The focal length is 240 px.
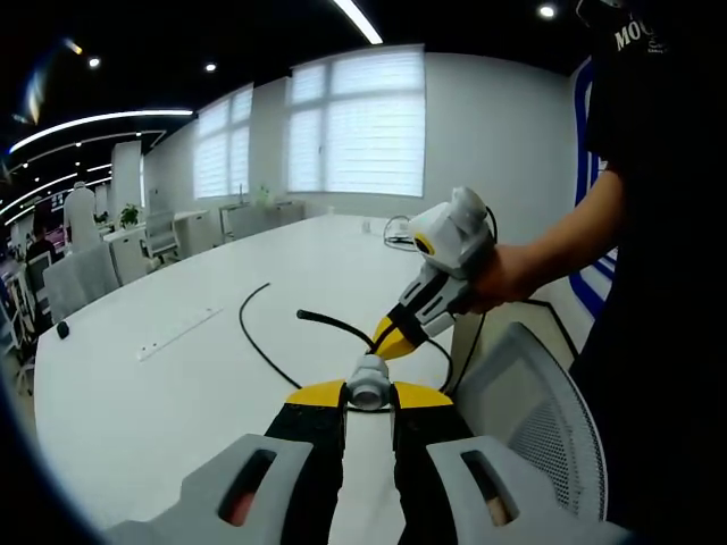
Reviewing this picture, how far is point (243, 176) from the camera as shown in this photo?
3.101m

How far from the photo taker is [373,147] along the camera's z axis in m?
2.300

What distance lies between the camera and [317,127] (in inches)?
96.16

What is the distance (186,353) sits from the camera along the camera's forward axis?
39.0cm

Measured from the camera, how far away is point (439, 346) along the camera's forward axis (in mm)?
477

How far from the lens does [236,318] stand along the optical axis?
541 mm

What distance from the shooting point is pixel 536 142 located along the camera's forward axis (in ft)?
5.294

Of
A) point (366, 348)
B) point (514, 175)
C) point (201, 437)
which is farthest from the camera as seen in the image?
point (514, 175)

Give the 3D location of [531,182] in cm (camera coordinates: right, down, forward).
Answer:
(157.2, -89.8, 178.7)

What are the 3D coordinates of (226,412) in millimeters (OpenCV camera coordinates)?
(-223, 218, 288)

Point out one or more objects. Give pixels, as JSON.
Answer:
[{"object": "small grey-white cable gland", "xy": [369, 380]}]

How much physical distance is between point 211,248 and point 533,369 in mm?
3972

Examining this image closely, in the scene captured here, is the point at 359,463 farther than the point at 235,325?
No

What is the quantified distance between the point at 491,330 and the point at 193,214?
13.170ft

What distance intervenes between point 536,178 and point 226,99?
4731 mm

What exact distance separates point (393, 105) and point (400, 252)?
1.934 meters

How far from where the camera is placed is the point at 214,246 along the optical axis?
10.494 ft

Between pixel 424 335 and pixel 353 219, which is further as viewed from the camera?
pixel 353 219
